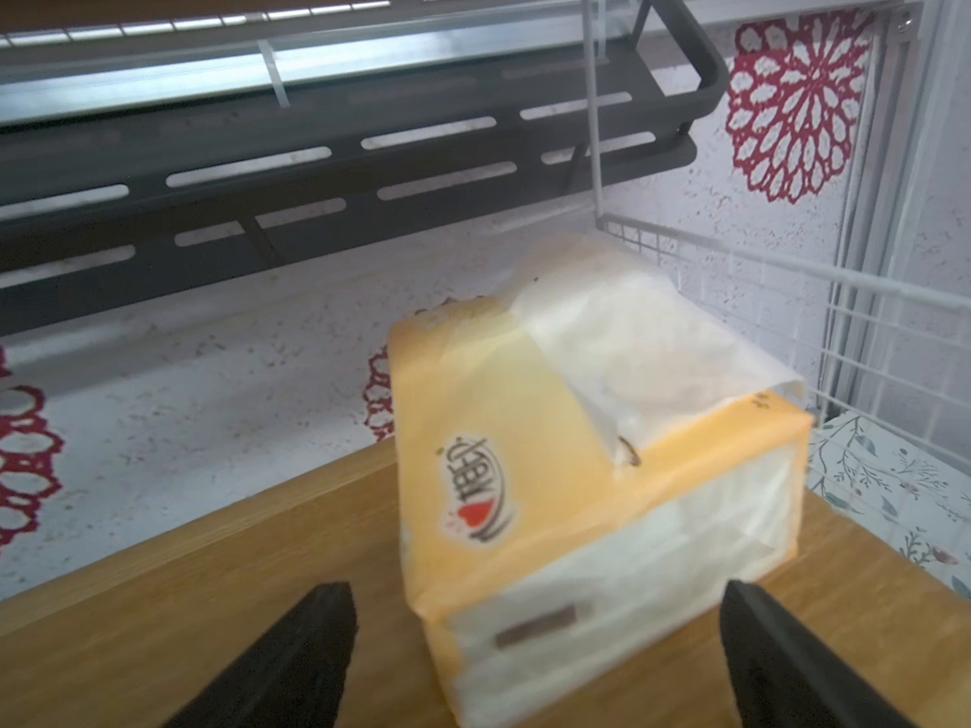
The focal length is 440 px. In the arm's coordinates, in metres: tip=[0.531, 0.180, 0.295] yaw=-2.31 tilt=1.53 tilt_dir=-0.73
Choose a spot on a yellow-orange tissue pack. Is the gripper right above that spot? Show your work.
Yellow-orange tissue pack: pixel (603, 432)
Going straight down, the gripper lands at: (538, 612)
Error right in the picture ~ 0.020 m
Error up in the picture ~ 0.030 m
Picture right, in the arm's axes = (cos(yaw), sin(yaw)) = (cos(-2.31), sin(-2.31)) = (-0.674, -0.739)
Picture up, in the arm's axes = (-sin(yaw), cos(yaw)) = (0.739, -0.674)
Move = error right * picture right + error up * picture up = 0.020 * (-0.674, -0.739) + 0.030 * (0.739, -0.674) = (0.009, -0.035) m
Goal = tip + move = (0.531, 0.180) + (0.009, -0.035) = (0.540, 0.145) m
Length of the move = sqrt(0.009**2 + (-0.035)**2) = 0.036 m
Lined up (within 0.02 m)? 0.036 >= 0.02, so no
